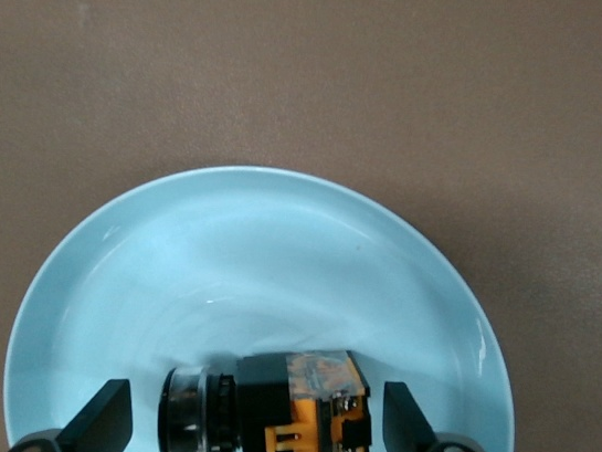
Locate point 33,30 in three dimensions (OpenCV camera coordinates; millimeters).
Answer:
(-102, -75, 162)

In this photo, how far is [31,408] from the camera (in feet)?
0.521

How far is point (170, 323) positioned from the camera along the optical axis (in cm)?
16.0

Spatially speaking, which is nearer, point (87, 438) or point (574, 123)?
point (87, 438)

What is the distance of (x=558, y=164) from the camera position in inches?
5.94

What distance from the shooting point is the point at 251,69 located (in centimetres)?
15.6

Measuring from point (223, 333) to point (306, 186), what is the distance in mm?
64

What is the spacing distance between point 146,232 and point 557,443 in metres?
0.171

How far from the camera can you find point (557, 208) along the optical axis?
152mm

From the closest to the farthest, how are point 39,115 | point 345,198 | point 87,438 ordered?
point 87,438 < point 345,198 < point 39,115

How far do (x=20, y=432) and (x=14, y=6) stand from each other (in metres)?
0.164

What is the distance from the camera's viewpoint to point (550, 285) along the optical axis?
154mm

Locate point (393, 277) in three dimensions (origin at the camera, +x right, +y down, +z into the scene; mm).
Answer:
(32, 18, 151)

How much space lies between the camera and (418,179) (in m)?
0.155

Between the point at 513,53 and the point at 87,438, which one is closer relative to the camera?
the point at 87,438

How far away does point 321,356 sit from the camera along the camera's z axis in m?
0.151

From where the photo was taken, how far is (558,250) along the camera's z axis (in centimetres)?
15.3

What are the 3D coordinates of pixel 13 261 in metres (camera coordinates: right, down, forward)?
(-0.118, 0.015, 0.170)

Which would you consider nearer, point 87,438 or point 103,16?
point 87,438

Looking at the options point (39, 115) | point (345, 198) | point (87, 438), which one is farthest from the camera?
point (39, 115)

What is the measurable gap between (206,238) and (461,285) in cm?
8.9

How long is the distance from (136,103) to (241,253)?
6.9cm

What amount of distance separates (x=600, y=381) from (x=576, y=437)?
0.023 metres
